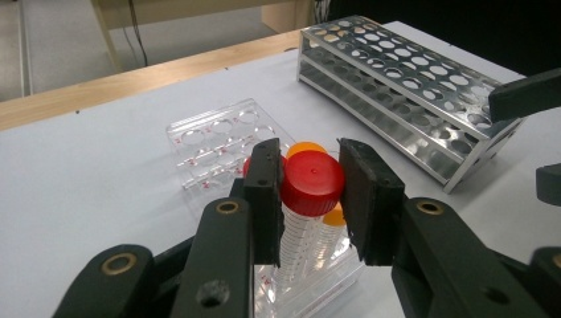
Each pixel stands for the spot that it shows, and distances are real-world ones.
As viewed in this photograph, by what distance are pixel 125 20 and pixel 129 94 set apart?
46.48 inches

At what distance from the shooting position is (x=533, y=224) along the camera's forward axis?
0.26 metres

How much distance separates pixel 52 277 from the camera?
0.21 metres

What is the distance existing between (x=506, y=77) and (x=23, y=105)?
2.290 ft

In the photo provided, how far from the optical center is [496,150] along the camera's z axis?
0.30 meters

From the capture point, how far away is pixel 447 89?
0.904ft

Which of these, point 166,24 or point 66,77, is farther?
point 166,24

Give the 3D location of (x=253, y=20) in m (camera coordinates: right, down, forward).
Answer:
(-0.225, -1.154, 2.386)

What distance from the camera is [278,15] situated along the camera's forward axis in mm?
2035

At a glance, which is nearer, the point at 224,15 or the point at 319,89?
the point at 319,89

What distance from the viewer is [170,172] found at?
28.2 centimetres

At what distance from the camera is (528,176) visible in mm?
303

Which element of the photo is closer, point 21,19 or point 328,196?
point 328,196

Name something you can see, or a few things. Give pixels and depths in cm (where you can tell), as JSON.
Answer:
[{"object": "red-capped tube", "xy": [312, 183], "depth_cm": 9.8}, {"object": "clear acrylic tube rack", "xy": [218, 142]}]

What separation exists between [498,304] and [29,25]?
3010 millimetres

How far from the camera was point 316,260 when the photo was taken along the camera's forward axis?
13.3 centimetres

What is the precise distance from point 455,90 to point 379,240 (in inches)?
10.08

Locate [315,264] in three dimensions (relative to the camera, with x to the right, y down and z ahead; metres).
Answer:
(0.017, 0.050, 0.136)
